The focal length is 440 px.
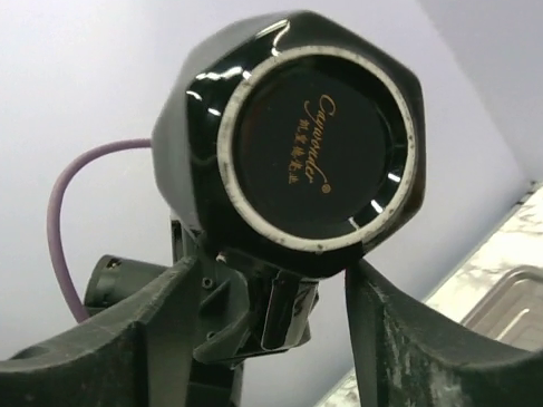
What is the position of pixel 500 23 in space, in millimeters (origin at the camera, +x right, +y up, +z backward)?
(353, 277, -657)

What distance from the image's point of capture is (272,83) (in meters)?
0.095

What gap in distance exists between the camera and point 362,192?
0.102m

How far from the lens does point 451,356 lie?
0.208 feet

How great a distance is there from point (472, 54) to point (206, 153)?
0.793 m

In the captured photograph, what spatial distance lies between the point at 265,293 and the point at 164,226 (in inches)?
21.29

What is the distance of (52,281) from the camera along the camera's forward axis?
0.670m

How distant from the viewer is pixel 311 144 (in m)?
0.100

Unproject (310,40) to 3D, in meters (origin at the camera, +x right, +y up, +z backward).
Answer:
(0.008, 0.035, -0.095)

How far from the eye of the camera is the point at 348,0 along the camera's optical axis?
2.364 ft

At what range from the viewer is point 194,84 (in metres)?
0.094

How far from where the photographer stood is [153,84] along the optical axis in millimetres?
663

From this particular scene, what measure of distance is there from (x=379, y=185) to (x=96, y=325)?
6.9 centimetres

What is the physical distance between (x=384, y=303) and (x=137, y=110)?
63.1 centimetres

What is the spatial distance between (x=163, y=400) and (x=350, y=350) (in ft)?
2.523

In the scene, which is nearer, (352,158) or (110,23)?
(352,158)

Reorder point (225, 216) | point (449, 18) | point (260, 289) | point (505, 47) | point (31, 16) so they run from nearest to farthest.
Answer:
point (225, 216)
point (260, 289)
point (31, 16)
point (505, 47)
point (449, 18)

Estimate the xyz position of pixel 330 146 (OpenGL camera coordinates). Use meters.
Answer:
(0.014, 0.013, -0.100)

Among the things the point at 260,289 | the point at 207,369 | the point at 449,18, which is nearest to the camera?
the point at 260,289

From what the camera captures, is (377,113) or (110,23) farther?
(110,23)

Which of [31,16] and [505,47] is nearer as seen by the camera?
[31,16]

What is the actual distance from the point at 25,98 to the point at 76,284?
0.279 m

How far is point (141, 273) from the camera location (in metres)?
0.319
